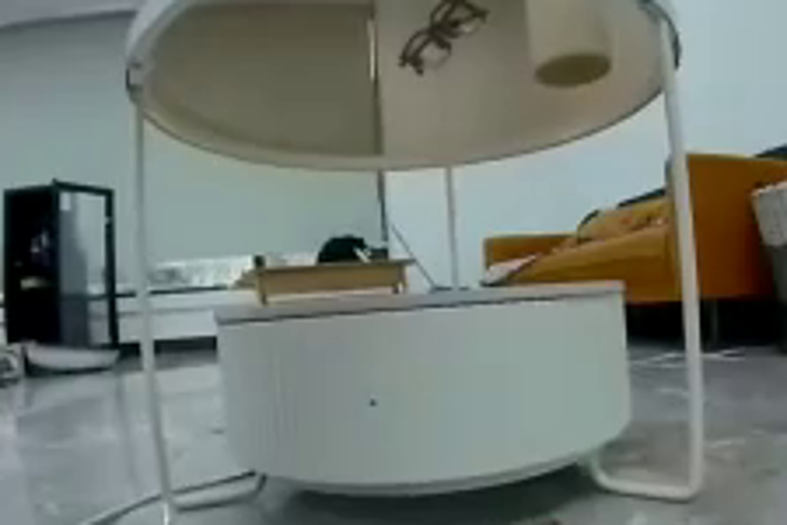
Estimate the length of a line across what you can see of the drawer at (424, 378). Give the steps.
True size: about 15.4 cm
Edge pixels: (421, 292), (429, 492)
Apparent size = sqrt((429 - 421)^2 + (492 - 292)^2) = 200 px
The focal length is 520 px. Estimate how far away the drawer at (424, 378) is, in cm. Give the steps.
Distance = focal length * true size / apparent size = 520 * 15.4 / 200 = 40.0 cm
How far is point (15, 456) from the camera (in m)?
0.693
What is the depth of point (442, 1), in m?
0.429
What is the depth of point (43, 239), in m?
2.578
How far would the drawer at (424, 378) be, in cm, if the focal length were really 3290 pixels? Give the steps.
Distance = focal length * true size / apparent size = 3290 * 15.4 / 200 = 253.3 cm
